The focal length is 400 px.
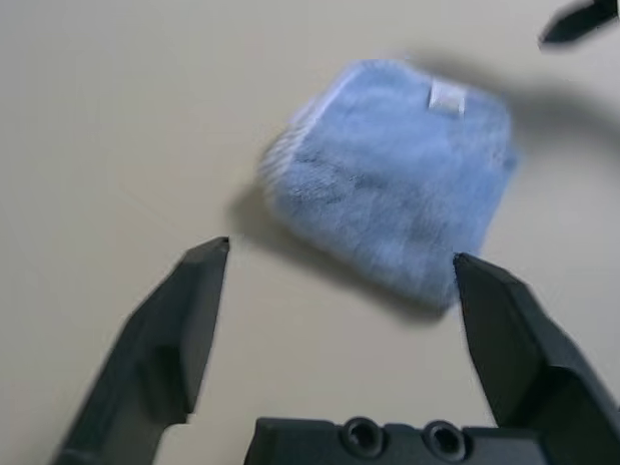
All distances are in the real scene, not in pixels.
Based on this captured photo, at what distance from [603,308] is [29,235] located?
325 mm

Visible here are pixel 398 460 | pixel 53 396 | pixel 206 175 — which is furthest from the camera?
pixel 206 175

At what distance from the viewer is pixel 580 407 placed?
0.07 m

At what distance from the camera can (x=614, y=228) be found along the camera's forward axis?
26.7 cm

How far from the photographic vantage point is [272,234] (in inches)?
9.11

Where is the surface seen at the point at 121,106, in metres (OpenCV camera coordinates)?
(-0.127, -0.085, 0.266)

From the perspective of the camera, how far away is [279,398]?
0.594 ft

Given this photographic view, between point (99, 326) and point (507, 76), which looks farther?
point (507, 76)

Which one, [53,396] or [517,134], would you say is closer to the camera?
[53,396]

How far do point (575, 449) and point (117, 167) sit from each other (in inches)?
9.76

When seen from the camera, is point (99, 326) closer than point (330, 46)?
Yes

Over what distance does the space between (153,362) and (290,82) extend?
266 millimetres

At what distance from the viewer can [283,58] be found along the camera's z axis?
321mm

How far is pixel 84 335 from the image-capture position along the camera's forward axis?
186 mm

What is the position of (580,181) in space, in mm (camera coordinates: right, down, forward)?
(198, -37, 289)

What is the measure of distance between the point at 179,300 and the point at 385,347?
13.7cm

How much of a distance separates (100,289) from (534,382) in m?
0.19

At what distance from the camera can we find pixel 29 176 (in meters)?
0.23

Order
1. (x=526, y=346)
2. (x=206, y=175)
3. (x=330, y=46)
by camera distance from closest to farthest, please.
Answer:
(x=526, y=346)
(x=206, y=175)
(x=330, y=46)

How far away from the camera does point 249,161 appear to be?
0.843 feet

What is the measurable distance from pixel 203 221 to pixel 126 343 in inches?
6.10

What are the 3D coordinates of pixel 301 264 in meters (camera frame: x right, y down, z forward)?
(-0.004, 0.018, 0.222)

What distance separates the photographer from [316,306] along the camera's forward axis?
209mm
